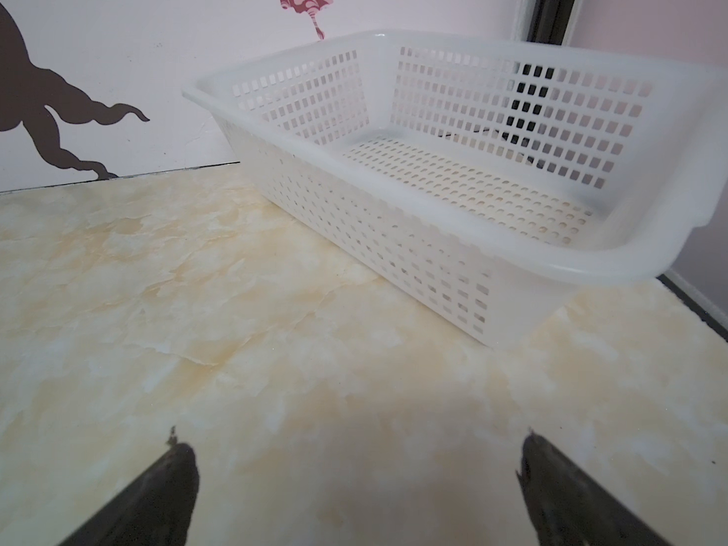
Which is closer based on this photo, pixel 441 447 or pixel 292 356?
pixel 441 447

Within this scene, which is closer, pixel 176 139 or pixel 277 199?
pixel 277 199

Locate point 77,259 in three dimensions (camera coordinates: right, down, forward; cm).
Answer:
(-25.5, -1.1, 29.4)

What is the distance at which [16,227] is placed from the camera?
33.4 cm

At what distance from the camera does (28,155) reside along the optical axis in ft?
1.330

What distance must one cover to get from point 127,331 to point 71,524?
111mm

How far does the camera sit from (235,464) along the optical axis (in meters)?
0.172

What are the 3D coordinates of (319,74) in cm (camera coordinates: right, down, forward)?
(-4.9, -20.3, 36.1)

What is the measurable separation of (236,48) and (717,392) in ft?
1.640

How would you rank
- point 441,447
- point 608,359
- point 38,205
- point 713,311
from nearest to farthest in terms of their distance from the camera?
point 441,447 < point 608,359 < point 713,311 < point 38,205

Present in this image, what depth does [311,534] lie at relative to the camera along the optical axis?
15.1cm

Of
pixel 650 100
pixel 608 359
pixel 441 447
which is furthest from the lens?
pixel 650 100

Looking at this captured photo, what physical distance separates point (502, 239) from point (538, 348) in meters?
0.121

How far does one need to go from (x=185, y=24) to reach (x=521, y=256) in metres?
0.435

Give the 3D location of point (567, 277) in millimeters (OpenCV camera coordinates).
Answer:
(66, 1, 109)

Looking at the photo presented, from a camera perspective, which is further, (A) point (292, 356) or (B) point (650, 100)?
(B) point (650, 100)

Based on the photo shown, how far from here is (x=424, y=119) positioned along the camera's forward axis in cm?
39.2

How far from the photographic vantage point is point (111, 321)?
0.795 feet

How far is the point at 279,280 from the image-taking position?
0.263m

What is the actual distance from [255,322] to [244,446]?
80 millimetres

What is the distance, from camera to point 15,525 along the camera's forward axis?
15.8 centimetres

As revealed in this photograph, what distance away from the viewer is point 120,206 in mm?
351

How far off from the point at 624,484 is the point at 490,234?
0.442ft
